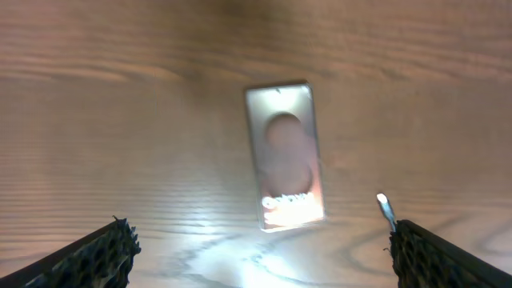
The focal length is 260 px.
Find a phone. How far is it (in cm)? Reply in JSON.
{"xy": [280, 103], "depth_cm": 30.0}
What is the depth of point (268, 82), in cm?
30.6
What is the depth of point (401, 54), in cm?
32.4
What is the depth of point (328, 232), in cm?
32.0
